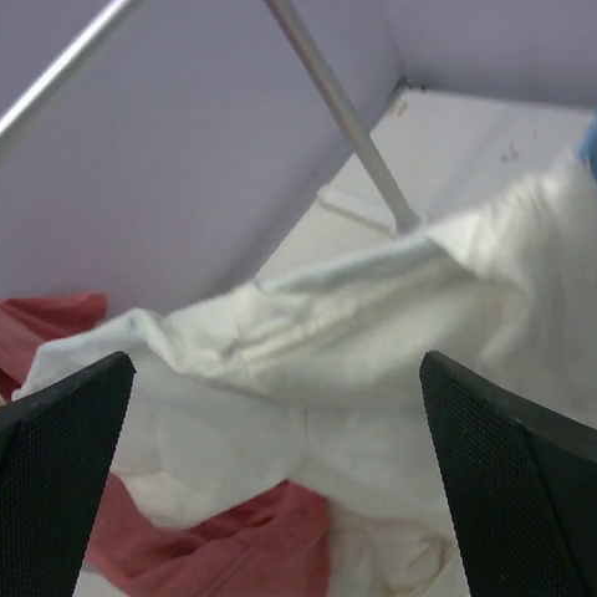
which one closer to gripper, the red garment at pixel (x=142, y=562) or the cloth at pixel (x=299, y=355)?
The cloth
